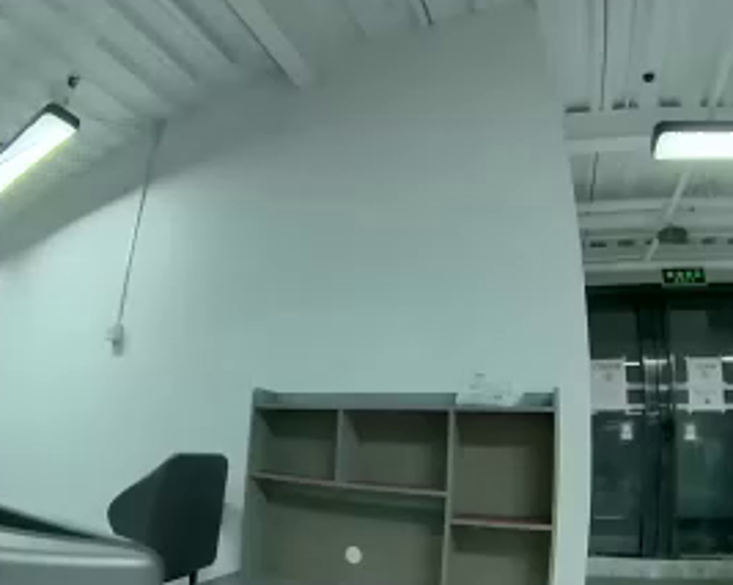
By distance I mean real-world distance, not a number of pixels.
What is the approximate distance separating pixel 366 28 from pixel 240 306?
134.7 cm

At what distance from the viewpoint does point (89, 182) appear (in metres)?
2.499

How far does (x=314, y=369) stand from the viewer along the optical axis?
132.0 centimetres

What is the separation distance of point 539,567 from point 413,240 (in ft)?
3.356

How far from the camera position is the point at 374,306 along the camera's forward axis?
131.2 centimetres

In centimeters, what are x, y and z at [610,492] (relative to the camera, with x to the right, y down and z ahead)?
(212.6, 160.7, 295.0)

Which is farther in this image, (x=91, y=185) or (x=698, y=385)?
(x=698, y=385)

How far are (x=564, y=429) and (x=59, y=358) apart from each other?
2.518m

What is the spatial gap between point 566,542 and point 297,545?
0.802 m

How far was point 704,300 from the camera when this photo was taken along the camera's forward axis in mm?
3159

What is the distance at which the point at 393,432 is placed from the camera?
44.87 inches

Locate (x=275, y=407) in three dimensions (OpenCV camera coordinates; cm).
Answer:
(-27.2, 33.7, 117.4)

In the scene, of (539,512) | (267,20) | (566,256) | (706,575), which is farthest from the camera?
(706,575)

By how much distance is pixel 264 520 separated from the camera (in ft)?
3.770

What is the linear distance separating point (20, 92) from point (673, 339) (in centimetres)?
500.9

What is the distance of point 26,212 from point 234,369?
3011mm

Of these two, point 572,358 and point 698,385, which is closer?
point 572,358

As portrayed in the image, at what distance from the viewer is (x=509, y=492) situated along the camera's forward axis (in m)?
0.958

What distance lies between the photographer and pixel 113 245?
2101 millimetres

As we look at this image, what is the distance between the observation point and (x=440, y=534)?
98.2 cm

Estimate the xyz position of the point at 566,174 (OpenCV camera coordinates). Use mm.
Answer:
(607, -378, 1226)

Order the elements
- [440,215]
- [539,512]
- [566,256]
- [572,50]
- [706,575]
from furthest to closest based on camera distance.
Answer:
[706,575]
[572,50]
[440,215]
[566,256]
[539,512]

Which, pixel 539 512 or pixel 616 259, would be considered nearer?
pixel 539 512
